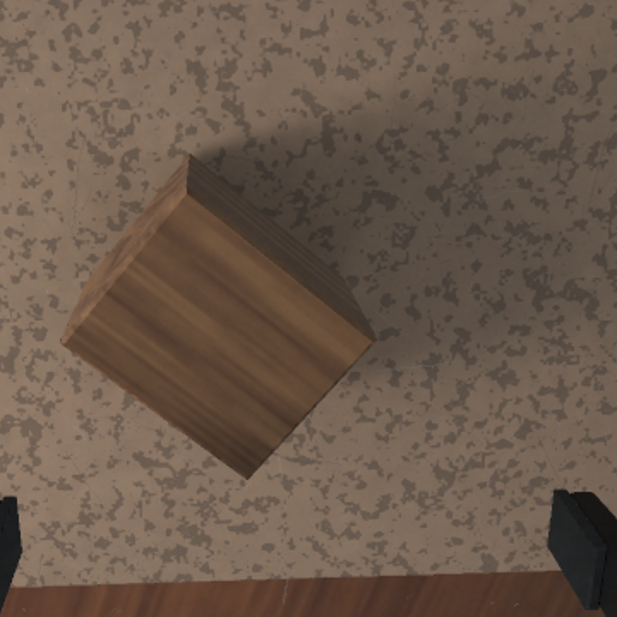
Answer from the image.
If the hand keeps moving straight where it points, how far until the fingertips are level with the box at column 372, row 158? About 5.4 cm along the axis.
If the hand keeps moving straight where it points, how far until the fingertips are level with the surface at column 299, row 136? About 5.4 cm along the axis.
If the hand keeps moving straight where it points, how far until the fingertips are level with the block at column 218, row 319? About 1.1 cm along the axis.
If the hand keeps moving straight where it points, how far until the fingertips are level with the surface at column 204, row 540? About 5.1 cm along the axis.
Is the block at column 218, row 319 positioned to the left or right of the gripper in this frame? left
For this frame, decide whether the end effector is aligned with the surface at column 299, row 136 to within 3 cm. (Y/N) N
